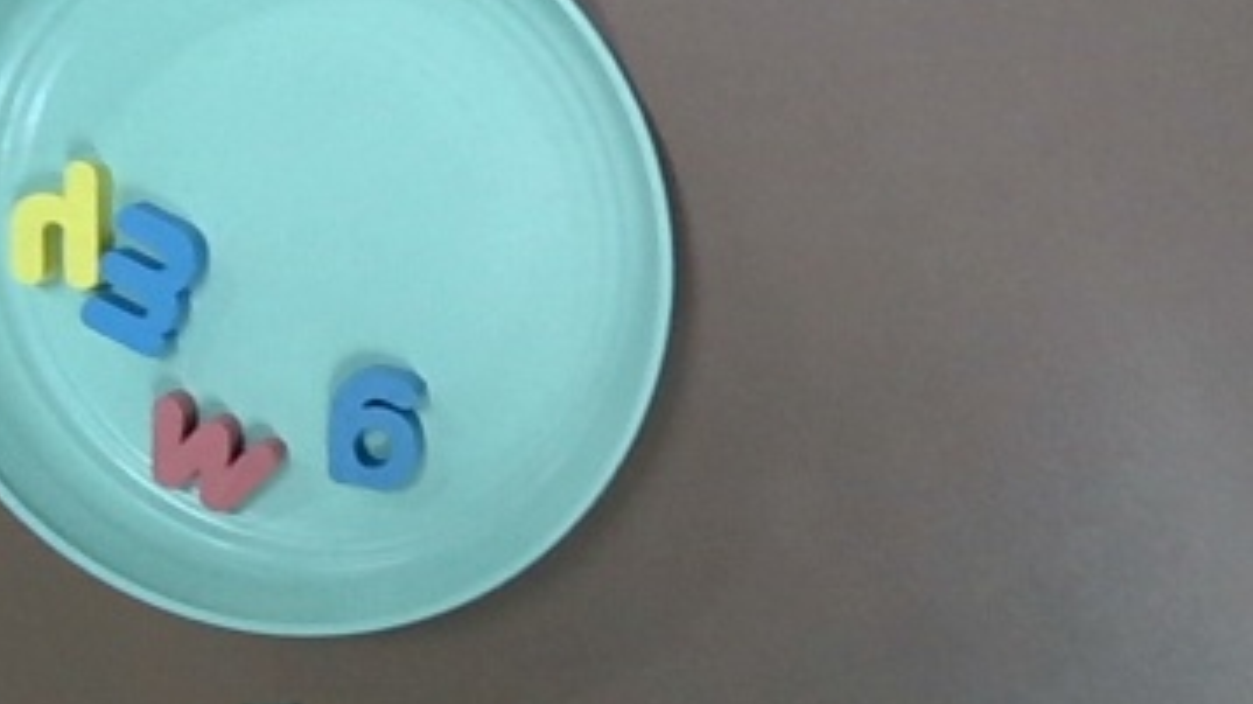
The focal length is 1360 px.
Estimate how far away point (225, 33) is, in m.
0.347
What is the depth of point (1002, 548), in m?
0.374
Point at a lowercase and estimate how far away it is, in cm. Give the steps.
Position in the image: (148, 271)
Edge pixels: (103, 261), (188, 295)
Size in the image = sqrt((188 - 103)^2 + (295 - 261)^2) = 92 px
True size ≈ 2.4 cm
Distance = focal length * true size / size in the image = 1360 * 2.4 / 92 = 35.5 cm
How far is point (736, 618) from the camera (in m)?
0.380
